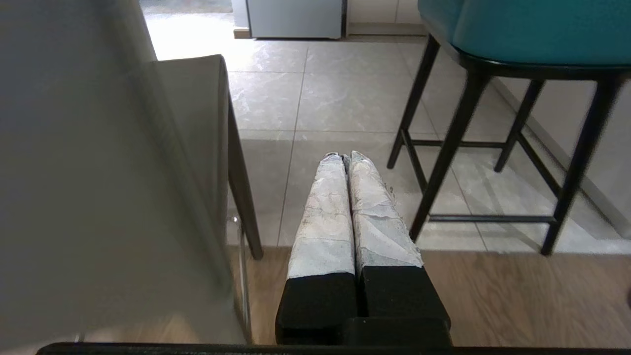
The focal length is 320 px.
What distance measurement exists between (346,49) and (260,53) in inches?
22.51

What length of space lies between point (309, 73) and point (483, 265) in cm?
138.0

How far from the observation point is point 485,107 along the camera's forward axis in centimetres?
157.4

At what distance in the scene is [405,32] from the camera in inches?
90.49

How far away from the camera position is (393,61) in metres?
1.969

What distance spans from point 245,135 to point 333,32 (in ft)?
4.116

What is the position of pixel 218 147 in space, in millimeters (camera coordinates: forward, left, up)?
(325, 99, 33)

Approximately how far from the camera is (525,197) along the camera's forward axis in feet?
3.612

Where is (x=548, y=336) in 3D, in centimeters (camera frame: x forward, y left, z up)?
(75.4, -55.5, -37.3)

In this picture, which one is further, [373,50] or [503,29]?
[373,50]

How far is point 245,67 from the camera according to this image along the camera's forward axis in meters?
1.913

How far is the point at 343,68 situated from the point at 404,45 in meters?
0.577

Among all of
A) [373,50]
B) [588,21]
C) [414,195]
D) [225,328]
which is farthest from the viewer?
[373,50]

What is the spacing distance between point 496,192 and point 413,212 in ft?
1.081

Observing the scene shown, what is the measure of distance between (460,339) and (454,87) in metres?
1.380

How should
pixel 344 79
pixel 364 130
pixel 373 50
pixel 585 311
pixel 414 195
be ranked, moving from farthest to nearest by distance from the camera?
1. pixel 373 50
2. pixel 344 79
3. pixel 364 130
4. pixel 414 195
5. pixel 585 311

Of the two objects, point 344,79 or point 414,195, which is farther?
point 344,79

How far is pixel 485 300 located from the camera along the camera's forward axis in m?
0.823

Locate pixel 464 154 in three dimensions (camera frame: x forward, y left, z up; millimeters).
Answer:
(1286, -598, 105)

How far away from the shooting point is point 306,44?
86.54 inches

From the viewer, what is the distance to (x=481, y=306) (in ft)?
2.665

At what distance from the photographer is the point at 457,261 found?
0.912 metres
